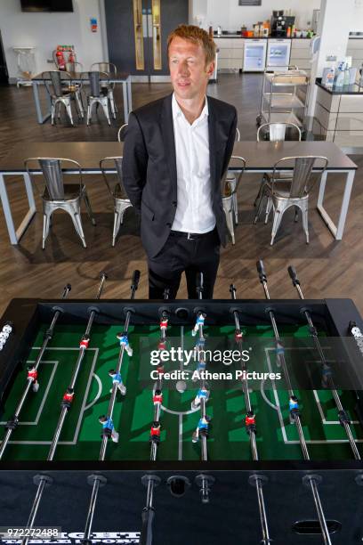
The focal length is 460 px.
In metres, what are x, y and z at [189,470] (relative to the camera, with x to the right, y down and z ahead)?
(0.02, 0.55, 1.27)

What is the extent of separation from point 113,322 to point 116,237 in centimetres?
250

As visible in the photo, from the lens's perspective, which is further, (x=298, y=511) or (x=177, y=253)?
(x=177, y=253)

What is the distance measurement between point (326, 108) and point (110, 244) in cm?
386

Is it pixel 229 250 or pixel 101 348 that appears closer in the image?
pixel 101 348

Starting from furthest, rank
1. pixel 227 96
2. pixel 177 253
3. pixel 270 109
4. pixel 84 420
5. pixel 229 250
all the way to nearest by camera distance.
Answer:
pixel 227 96 → pixel 270 109 → pixel 229 250 → pixel 177 253 → pixel 84 420

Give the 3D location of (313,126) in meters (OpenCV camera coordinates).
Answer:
(1.95, -2.17, 6.78)

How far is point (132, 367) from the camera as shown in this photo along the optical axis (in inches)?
69.6

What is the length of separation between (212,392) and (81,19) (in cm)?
1146

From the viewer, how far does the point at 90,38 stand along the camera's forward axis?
11.1m

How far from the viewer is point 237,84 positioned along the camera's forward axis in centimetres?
1100

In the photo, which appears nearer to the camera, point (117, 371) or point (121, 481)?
point (121, 481)

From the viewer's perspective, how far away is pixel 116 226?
4.18m

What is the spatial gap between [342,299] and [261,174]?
165 inches

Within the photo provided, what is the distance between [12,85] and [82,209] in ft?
26.7

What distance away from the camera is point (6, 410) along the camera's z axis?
5.24ft

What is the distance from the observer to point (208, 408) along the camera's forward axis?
161 centimetres

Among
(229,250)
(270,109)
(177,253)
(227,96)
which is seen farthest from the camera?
(227,96)

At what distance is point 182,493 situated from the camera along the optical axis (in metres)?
1.33

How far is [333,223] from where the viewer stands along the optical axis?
451cm

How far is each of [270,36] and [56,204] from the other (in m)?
10.1

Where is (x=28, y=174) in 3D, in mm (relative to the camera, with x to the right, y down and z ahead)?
(-1334, -859, 4004)

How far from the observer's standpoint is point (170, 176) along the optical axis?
202cm
